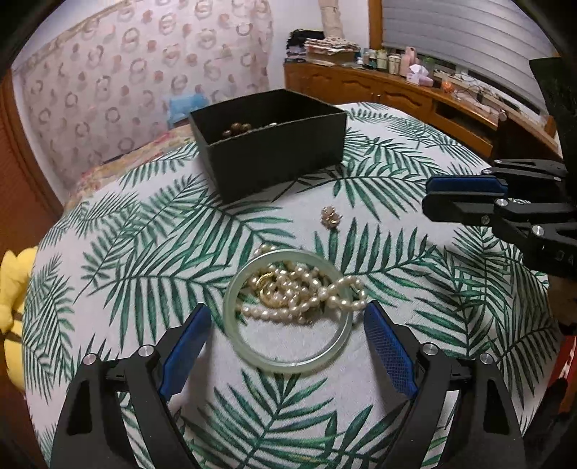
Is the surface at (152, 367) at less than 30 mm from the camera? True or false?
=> False
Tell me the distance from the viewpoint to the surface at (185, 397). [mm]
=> Approximately 91 mm
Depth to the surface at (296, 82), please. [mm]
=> Approximately 1632 mm
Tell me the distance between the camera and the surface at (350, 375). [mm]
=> Approximately 98 mm
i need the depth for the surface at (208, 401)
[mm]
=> Approximately 91 mm
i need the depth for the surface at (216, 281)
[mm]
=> Approximately 137 mm
